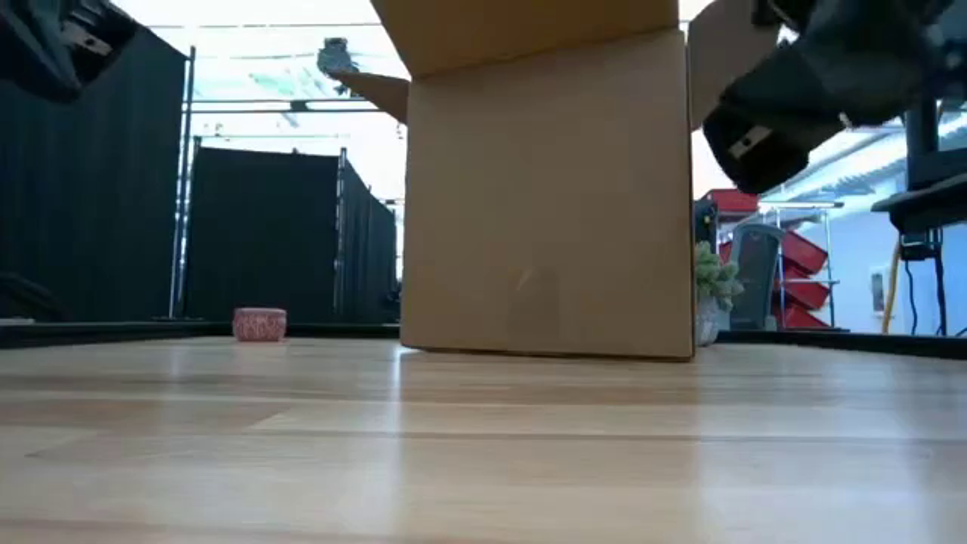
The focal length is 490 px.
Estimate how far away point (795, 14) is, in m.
0.281
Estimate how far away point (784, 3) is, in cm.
28.2
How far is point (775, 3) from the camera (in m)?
0.285
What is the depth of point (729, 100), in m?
0.228
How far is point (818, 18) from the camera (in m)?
0.237
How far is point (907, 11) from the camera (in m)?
0.213
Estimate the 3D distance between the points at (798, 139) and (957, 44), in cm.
6.7
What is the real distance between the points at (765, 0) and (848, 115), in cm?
8.2
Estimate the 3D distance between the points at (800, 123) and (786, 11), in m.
0.090
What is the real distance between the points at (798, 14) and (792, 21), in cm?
0.5
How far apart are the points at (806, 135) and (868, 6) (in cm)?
5.9
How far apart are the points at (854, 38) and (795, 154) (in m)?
0.083
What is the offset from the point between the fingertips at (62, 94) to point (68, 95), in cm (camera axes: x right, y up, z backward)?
0.2, 0.0, -0.1
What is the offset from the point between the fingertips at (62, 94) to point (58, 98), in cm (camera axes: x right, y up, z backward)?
-0.1, -0.3, 0.2
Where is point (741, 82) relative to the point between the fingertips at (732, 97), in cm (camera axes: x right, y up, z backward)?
0.2, 0.5, 0.4
